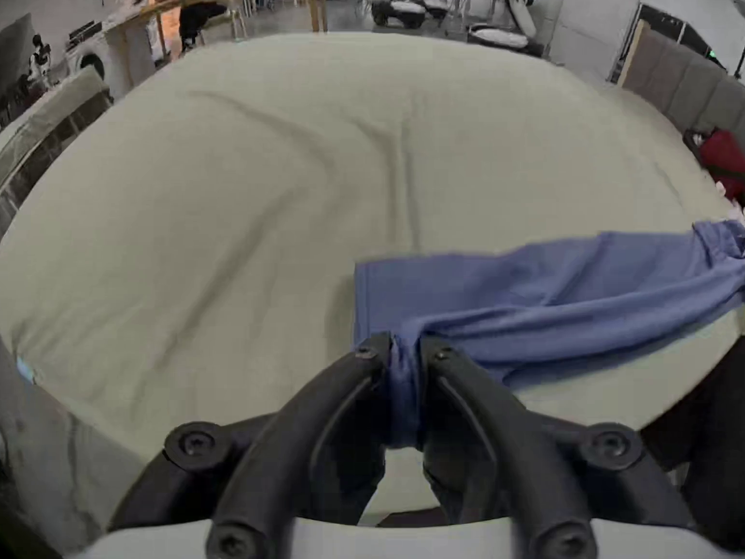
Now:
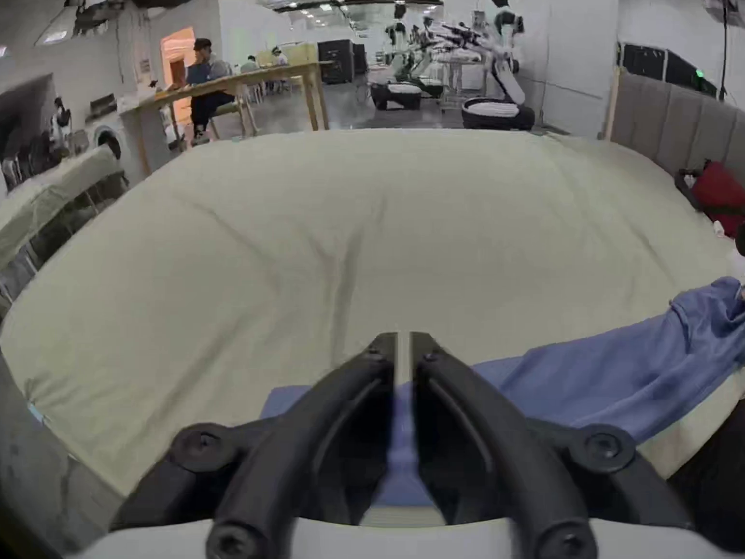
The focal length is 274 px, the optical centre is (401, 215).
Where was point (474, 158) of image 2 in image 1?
[500, 72]
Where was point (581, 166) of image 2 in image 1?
[599, 101]
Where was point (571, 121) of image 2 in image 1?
[579, 63]
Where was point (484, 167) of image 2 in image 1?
[511, 82]
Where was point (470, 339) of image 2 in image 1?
[535, 224]
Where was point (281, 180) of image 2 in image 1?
[302, 72]
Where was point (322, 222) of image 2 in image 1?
[360, 107]
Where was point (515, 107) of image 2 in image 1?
[524, 39]
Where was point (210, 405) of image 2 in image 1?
[257, 303]
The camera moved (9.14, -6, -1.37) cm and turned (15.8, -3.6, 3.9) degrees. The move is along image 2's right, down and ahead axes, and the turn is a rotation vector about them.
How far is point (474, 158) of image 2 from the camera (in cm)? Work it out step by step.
In image 1: (500, 72)
Lens distortion: too large to triangulate
Depth ≈ 75.5 cm
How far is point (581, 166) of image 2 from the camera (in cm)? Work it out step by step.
In image 1: (599, 101)
Lens distortion: too large to triangulate
Depth ≈ 72.9 cm
